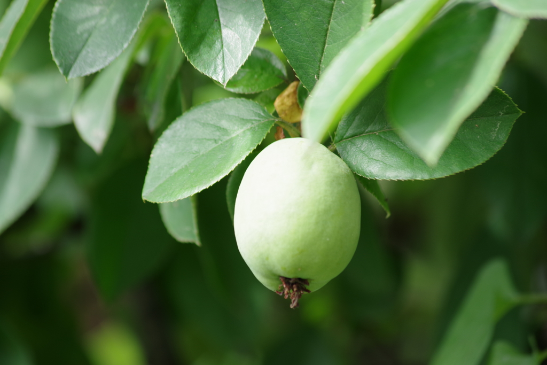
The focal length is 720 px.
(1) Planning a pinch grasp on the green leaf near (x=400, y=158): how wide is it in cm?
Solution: roughly 3.7 centimetres
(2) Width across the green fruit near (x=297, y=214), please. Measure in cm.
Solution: roughly 4.2 centimetres
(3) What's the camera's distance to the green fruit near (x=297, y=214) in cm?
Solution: roughly 23.7 centimetres
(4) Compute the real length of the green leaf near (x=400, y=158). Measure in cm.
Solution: roughly 6.2 centimetres
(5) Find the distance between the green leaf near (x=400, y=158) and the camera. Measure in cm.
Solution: roughly 25.2 centimetres
